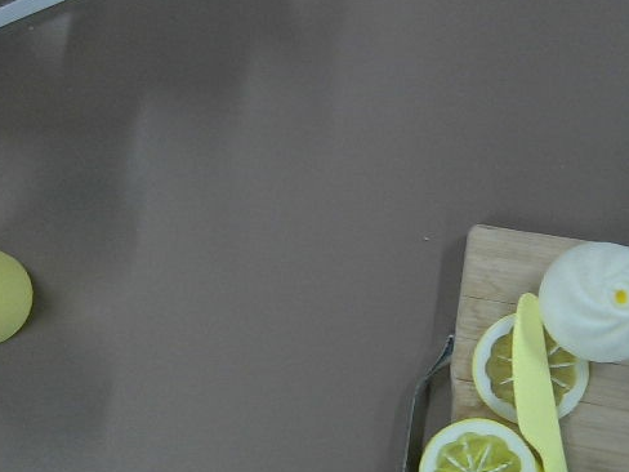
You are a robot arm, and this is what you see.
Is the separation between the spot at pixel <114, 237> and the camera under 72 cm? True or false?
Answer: True.
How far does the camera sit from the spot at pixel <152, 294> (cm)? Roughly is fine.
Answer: 36 cm.
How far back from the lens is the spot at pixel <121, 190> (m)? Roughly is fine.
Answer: 0.37 m.
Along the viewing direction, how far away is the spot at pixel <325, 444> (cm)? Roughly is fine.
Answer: 33 cm.
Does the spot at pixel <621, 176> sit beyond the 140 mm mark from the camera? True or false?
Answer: True.
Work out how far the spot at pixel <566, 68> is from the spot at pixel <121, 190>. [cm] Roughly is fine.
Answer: 27 cm.
